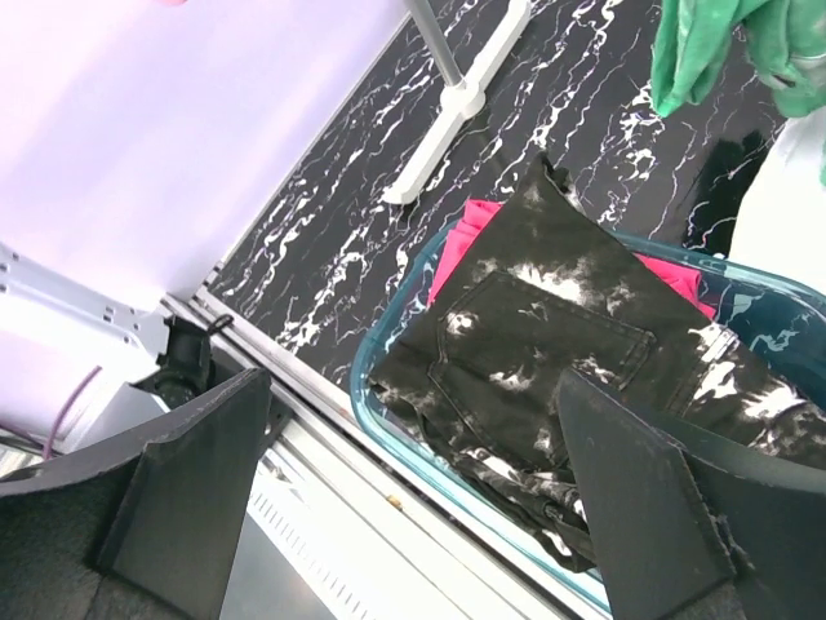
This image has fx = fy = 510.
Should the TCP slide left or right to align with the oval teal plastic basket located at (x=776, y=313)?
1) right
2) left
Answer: 1
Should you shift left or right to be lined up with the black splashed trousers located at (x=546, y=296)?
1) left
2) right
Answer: 2
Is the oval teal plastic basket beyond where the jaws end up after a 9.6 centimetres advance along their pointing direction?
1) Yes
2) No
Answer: 1
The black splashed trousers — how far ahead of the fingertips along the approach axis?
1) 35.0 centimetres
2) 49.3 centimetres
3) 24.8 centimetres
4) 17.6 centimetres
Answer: 4
